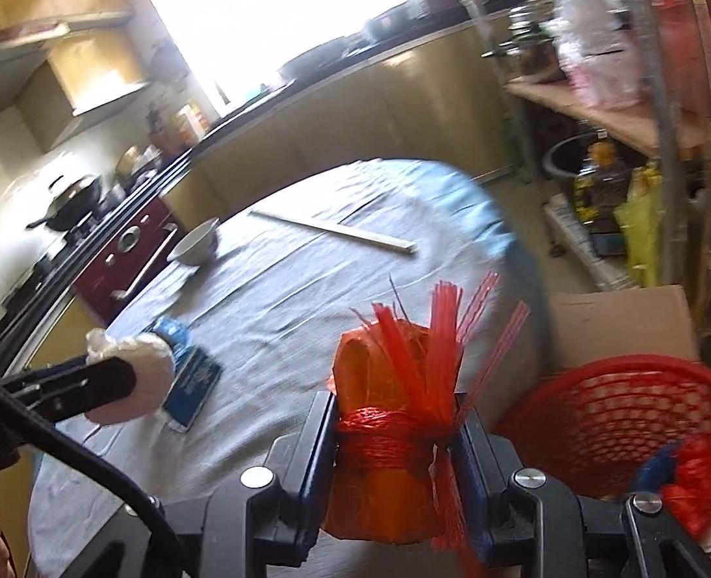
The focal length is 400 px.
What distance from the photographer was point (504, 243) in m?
0.343

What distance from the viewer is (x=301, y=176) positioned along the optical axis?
1676mm

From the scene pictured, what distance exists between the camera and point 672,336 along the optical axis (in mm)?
362

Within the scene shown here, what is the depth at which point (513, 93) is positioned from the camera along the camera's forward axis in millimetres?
906

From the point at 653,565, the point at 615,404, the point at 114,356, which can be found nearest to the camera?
the point at 653,565

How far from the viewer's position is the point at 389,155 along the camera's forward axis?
5.269 feet

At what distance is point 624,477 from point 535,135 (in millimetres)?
1000

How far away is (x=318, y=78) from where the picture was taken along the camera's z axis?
147.1 cm

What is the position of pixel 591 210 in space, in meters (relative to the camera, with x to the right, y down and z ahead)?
(0.509, -0.174, 0.751)

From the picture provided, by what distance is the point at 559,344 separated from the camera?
0.448m

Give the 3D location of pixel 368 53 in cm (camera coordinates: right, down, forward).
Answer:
(3.3, -93.5, 139.3)

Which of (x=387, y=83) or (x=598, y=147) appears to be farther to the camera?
(x=387, y=83)

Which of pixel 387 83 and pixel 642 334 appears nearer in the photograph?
pixel 642 334

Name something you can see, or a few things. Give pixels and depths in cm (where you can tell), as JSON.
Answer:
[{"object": "cardboard box", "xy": [622, 320], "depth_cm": 41.8}, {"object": "red mesh basket", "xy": [642, 392]}]

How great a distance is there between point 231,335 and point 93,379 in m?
0.351

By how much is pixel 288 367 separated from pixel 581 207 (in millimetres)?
731

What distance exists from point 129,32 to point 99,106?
674mm

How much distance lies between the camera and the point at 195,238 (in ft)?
2.527
